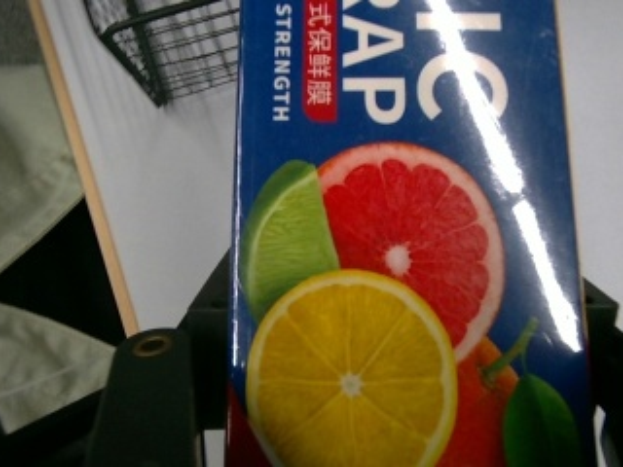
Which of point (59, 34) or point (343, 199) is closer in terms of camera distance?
point (343, 199)

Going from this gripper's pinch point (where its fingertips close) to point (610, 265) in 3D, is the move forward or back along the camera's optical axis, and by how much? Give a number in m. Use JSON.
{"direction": "forward", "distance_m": 0.141}

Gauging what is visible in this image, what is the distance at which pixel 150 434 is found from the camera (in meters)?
0.052

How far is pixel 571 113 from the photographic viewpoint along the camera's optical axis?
266 millimetres

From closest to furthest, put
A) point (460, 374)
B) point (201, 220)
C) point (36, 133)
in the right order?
point (460, 374) → point (201, 220) → point (36, 133)

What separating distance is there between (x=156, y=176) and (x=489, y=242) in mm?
247

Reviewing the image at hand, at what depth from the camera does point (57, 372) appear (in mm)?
269

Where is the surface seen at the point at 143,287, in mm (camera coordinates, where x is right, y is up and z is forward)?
(-101, -32, 264)

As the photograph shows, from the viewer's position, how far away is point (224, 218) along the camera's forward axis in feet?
0.871

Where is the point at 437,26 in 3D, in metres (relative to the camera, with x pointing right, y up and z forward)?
(0.020, 0.033, 0.065)

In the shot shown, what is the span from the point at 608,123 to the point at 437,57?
27.2 centimetres

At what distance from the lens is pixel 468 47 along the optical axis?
0.064 meters

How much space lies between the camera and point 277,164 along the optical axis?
6.4 cm

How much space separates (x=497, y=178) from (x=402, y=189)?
1.4 cm

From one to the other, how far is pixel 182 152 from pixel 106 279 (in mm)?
102

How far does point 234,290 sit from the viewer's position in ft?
0.204

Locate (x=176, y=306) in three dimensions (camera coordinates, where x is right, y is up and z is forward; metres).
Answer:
(-0.081, -0.044, 0.261)

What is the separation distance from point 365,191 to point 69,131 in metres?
0.292

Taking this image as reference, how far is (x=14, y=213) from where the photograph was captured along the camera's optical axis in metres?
0.285

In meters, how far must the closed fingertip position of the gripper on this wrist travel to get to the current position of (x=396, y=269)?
0.052

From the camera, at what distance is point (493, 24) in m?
0.064

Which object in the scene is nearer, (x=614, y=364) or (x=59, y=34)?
(x=614, y=364)

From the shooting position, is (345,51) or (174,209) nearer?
(345,51)

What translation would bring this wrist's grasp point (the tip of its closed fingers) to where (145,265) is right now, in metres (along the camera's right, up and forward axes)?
(-0.118, -0.013, 0.154)

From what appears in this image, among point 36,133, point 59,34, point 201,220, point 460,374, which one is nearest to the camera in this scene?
point 460,374

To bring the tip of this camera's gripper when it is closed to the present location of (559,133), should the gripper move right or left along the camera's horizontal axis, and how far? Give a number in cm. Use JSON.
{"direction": "right", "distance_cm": 2.0}

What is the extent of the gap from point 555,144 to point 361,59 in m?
0.032
